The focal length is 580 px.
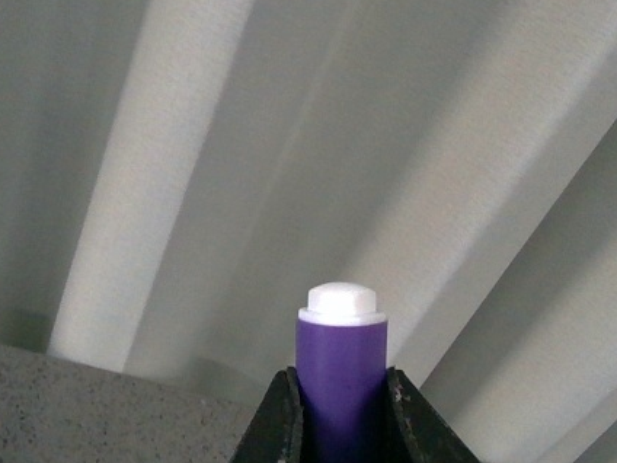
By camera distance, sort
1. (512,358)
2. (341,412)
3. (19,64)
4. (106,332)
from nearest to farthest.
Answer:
(341,412) < (19,64) < (106,332) < (512,358)

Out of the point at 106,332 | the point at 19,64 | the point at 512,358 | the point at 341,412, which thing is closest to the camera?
the point at 341,412

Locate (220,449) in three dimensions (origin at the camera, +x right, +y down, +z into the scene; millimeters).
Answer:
(-53, 130, 336)

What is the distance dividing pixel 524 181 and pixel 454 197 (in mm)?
36

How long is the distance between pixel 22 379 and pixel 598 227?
1.171 ft

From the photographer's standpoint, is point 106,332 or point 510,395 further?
point 510,395

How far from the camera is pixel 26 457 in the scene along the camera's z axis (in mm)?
275

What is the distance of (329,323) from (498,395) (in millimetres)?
378

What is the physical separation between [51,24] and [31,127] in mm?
56

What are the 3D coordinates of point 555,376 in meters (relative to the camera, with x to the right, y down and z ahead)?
(0.169, 0.100, 0.398)

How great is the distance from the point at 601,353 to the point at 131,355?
0.995ft

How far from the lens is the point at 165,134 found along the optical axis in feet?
0.91

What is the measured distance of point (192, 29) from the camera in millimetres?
256

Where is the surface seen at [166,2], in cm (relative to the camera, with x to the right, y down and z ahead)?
(-6.2, -10.0, 25.9)

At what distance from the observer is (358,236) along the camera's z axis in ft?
1.19

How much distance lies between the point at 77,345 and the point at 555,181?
293 mm

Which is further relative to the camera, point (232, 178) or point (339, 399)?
point (232, 178)

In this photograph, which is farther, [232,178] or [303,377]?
[232,178]

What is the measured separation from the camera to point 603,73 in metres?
0.28

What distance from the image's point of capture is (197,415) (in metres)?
0.35

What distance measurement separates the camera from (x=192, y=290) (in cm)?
34.1

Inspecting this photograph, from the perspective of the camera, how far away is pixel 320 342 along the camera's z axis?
0.09 metres

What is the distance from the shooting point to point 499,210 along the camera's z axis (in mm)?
314
